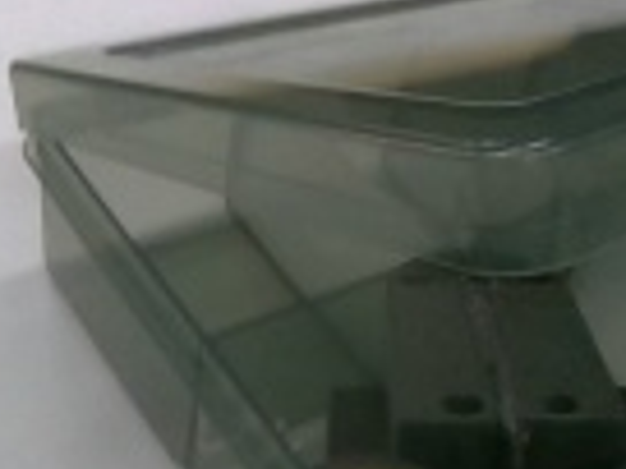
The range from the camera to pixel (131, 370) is 19 centimeters.
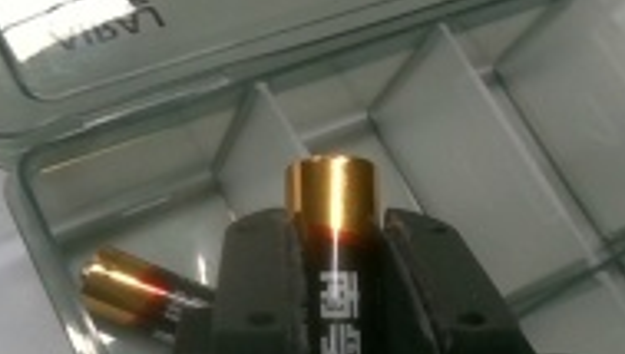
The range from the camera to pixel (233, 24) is 20 centimeters.
